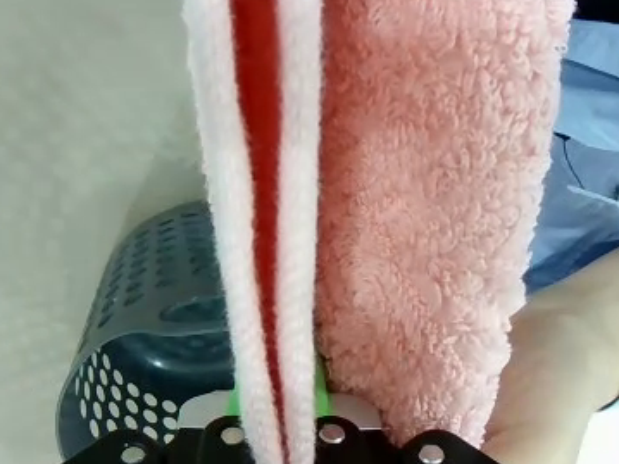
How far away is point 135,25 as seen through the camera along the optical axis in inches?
17.87

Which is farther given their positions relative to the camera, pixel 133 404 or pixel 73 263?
pixel 73 263

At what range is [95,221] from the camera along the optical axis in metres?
0.511

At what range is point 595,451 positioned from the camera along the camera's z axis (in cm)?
87.5

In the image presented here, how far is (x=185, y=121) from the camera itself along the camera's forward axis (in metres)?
0.497

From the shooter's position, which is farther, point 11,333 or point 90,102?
point 11,333

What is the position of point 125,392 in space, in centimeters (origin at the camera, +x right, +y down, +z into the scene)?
(-9.6, 8.6, 31.4)

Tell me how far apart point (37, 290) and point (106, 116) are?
174 millimetres

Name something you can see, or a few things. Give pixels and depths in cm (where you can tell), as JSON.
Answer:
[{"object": "basket", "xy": [145, 337], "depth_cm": 31.9}, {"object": "towel", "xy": [440, 19]}]

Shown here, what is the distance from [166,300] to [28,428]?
357 mm

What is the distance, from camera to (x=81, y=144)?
482 millimetres

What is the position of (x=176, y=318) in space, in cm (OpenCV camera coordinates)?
(-7.0, 4.7, 32.7)

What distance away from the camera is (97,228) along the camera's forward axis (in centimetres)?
51.5

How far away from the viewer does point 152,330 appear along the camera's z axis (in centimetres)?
32.2

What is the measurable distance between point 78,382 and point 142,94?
243 mm

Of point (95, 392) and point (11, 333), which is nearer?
point (95, 392)

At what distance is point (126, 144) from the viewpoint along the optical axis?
19.33 inches

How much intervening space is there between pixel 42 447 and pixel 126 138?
13.84 inches
